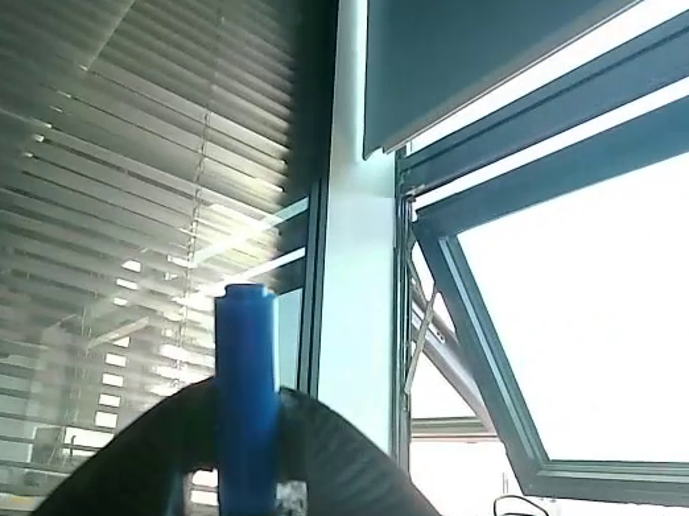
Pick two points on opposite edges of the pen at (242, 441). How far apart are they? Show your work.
Actual size ~ 1.1 cm
Opposite edges: (219, 442), (275, 440)
Size in pixels = sqrt((275 - 219)**2 + (442 - 440)**2) = 56 px
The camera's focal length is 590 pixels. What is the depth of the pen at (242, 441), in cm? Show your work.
Distance from the camera = focal length * actual size / size in pixels = 590 * 1.1 / 56 = 11.6 cm
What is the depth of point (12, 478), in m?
0.586
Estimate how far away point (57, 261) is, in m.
0.674
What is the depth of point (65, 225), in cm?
69.1
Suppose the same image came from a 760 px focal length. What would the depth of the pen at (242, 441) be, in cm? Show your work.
Distance from the camera = focal length * actual size / size in pixels = 760 * 1.1 / 56 = 14.9 cm
